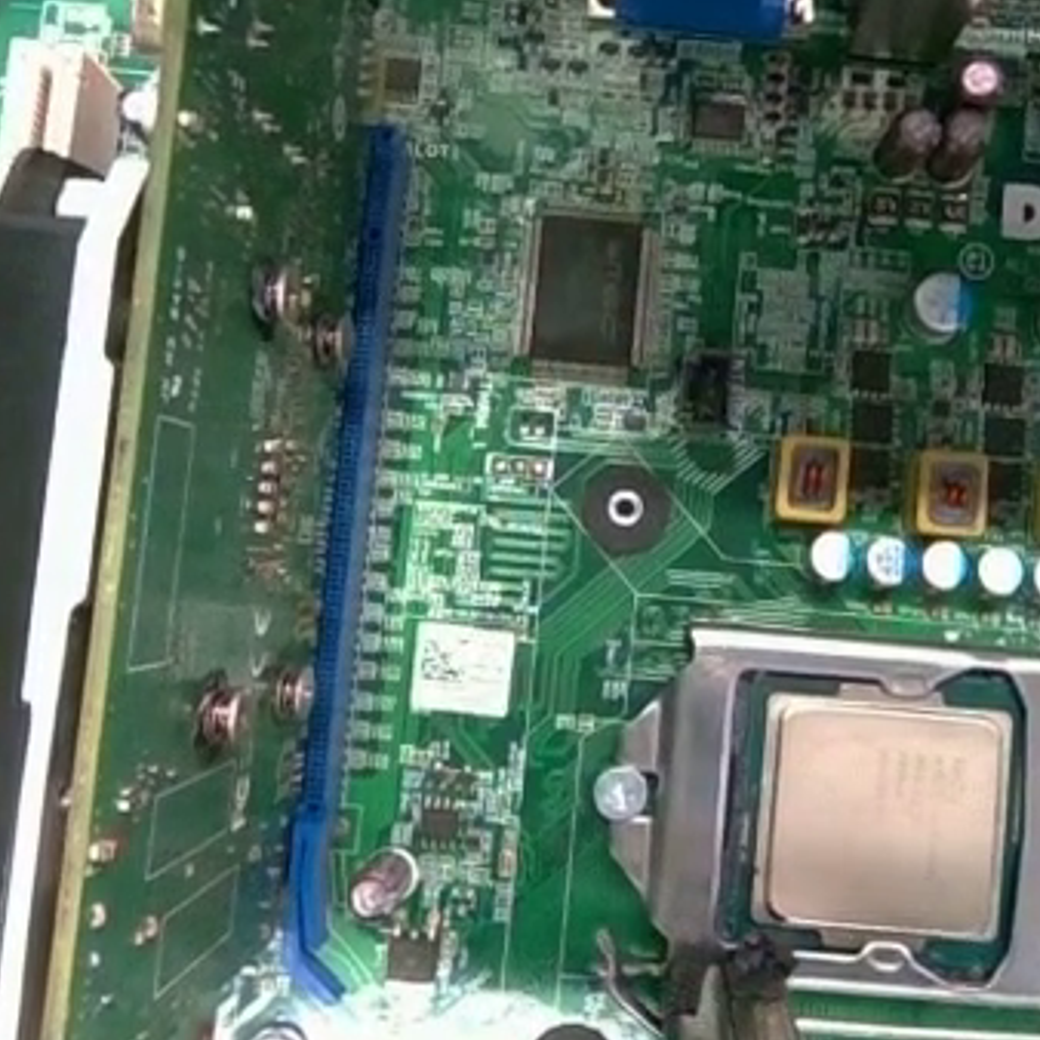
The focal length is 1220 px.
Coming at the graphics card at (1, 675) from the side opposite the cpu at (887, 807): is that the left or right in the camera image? left
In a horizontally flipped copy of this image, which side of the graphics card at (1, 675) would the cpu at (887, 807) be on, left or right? left
